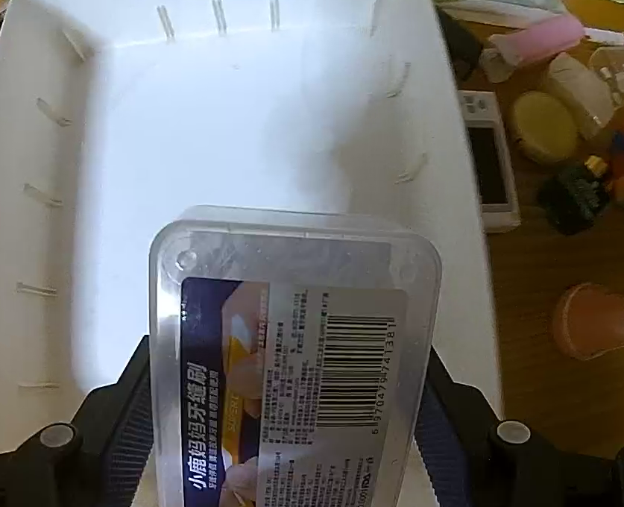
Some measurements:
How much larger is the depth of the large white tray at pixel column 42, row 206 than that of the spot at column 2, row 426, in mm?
Roughly 61 millimeters
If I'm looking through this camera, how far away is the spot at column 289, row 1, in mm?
Roughly 267 millimeters
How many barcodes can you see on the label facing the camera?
There is one barcode.
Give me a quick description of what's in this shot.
A gripper is holding a clear plastic box with a printed label over an empty white tray, with assorted small items on a wooden surface to the right.
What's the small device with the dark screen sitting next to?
The right side of the white tray.
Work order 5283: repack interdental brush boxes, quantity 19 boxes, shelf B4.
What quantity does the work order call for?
It calls for 19 boxes.
